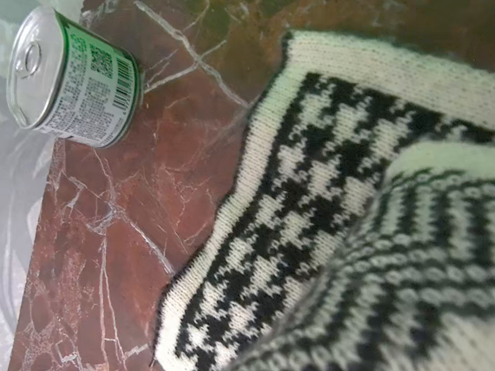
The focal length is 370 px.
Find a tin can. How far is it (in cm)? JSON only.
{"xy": [73, 79], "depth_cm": 23.1}
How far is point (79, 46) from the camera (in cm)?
23.2
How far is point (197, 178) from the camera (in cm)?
22.9
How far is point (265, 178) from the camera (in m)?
0.193
